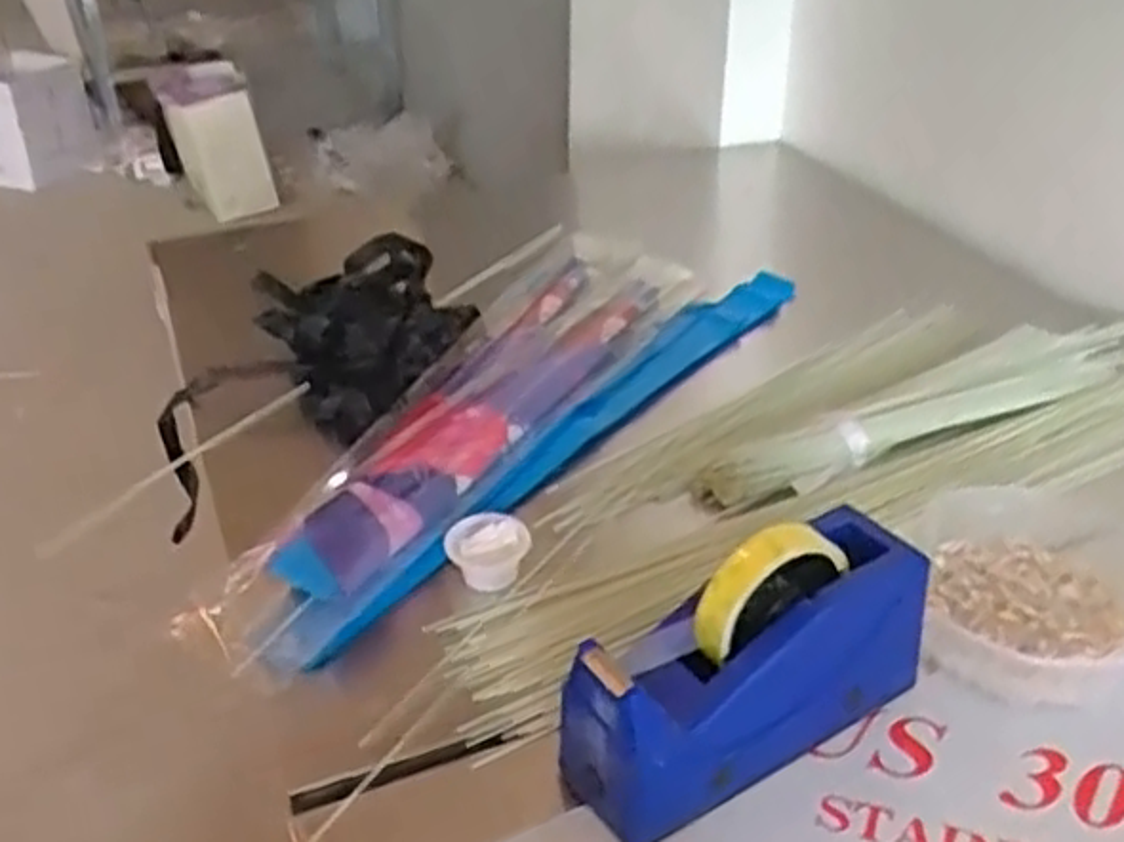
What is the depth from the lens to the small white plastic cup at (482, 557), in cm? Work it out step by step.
Opposite edges: (443, 545), (531, 545)
Physical size parallel to the image plane ≈ 5.8 cm
Size in the image = 531 − 443 = 88 px
Focal length ≈ 1120 px
Depth = focal length × physical size ÷ size in the image = 1120 × 5.8 ÷ 88 = 73.8 cm
